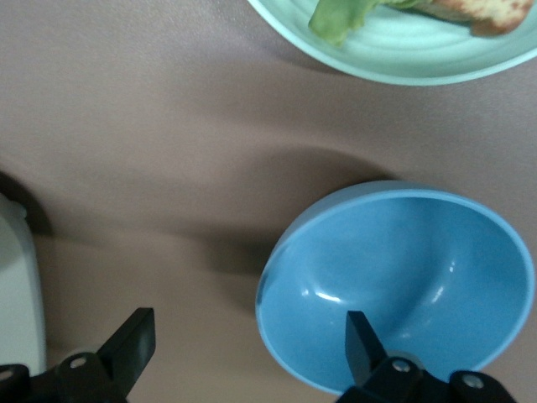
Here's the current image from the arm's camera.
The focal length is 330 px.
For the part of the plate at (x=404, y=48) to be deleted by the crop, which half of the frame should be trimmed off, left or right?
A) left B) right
B)
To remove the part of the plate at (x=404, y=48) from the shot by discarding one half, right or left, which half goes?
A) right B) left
A)
